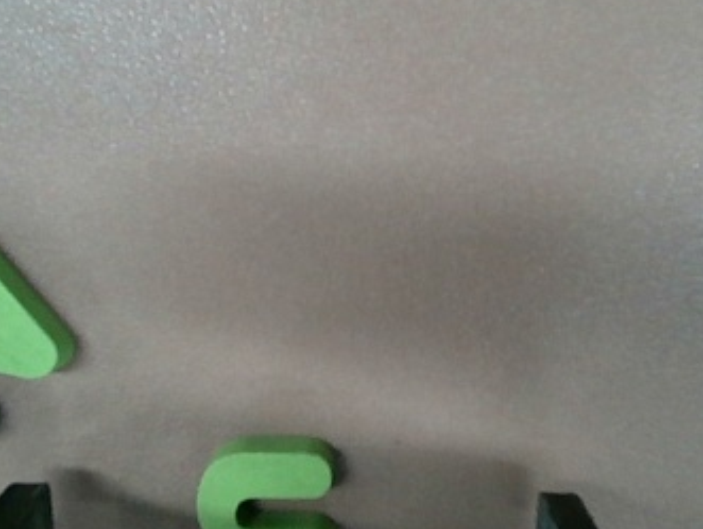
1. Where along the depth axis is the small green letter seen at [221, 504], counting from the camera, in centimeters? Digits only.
14.8
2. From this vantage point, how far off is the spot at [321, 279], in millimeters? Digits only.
149
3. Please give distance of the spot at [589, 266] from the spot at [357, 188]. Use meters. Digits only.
0.044
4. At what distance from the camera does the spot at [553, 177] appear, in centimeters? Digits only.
14.6
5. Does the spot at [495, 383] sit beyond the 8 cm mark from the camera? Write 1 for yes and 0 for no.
1
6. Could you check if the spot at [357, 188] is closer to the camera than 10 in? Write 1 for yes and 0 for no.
1
